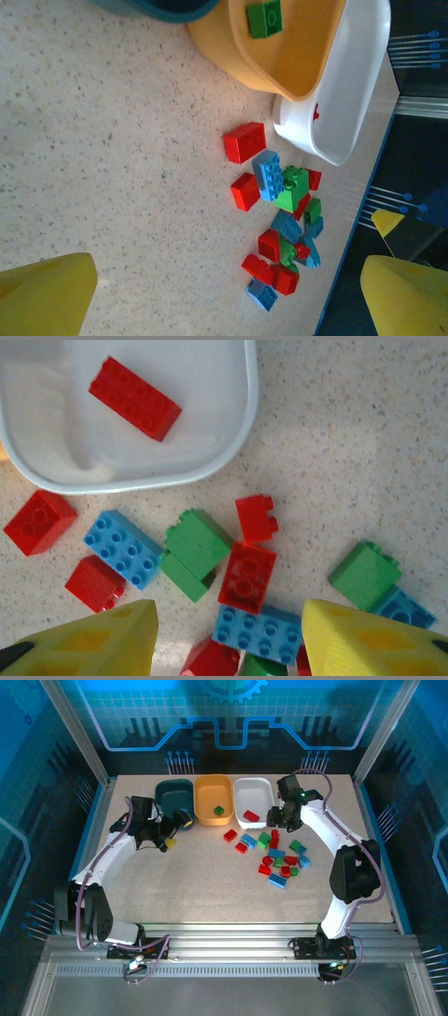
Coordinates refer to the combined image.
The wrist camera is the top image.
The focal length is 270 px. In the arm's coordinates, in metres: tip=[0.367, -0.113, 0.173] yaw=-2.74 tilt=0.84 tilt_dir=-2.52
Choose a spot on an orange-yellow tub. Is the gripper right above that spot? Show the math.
Orange-yellow tub: pixel (294, 63)
Where the gripper would land: (68, 168)
Error right in the image ≈ 0.240 m
Error up in the image ≈ 0.079 m
Image right, in the arm's axes = (cos(yaw), sin(yaw)) = (cos(-2.74), sin(-2.74)) = (-0.920, -0.391)
Image up, in the arm's axes = (-sin(yaw), cos(yaw)) = (0.391, -0.920)
Move = error right × image right + error up × image up = 0.240 × (-0.920, -0.391) + 0.079 × (0.391, -0.920) = (-0.190, -0.167) m
Target = tip + move = (0.367, -0.113) + (-0.190, -0.167) = (0.177, -0.280) m
Length of the move = √((-0.190)² + (-0.167)²) = 0.253 m
Lined up (within 0.02 m)? 0.253 ≥ 0.02, so no
